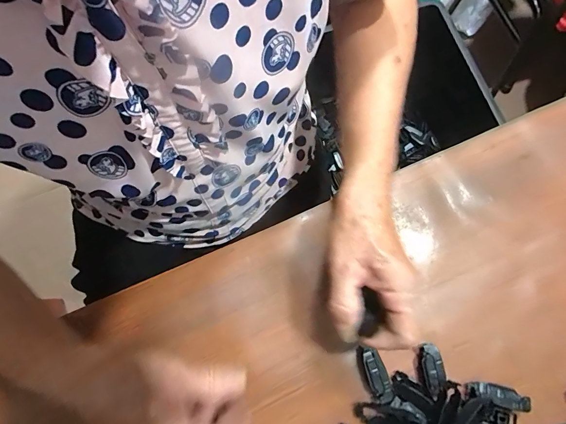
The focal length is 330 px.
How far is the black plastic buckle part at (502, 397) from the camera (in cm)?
30.2
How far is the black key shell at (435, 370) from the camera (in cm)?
30.4
